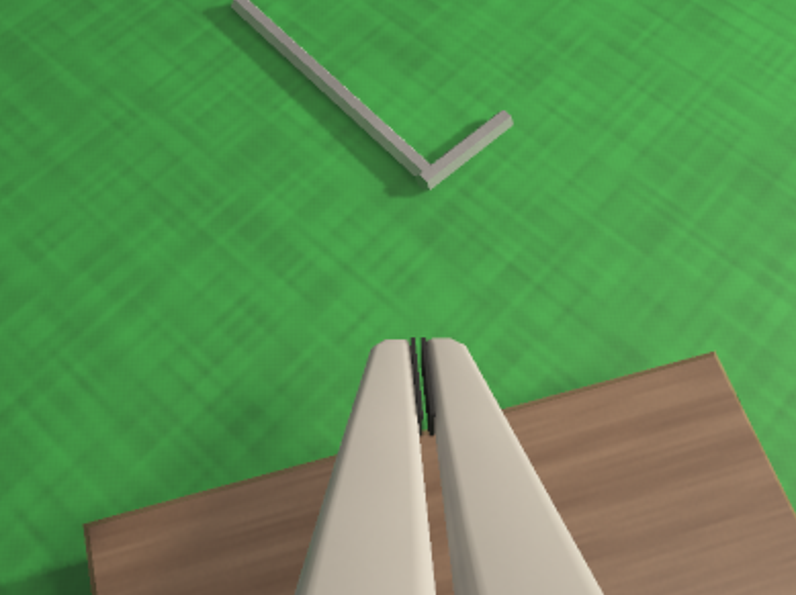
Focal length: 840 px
Question: Give the distance from the end effector fingertips to the block. A rough figure will do. Spell it out.
Answer: five centimetres

Question: How much farther forward along the tool axis is the hex key than the fingertips? A rough figure will do. Spell it out.
Answer: ten centimetres

Question: How much left-right adjustment before the fingers are lined up with point (610, 1)? A rough figure will do. Spell it out.
Answer: right seven centimetres

Question: What is the forward (approach-axis) distance from the jaw tips to point (610, 1)? A rough figure will do. Spell it out.
Answer: fourteen centimetres

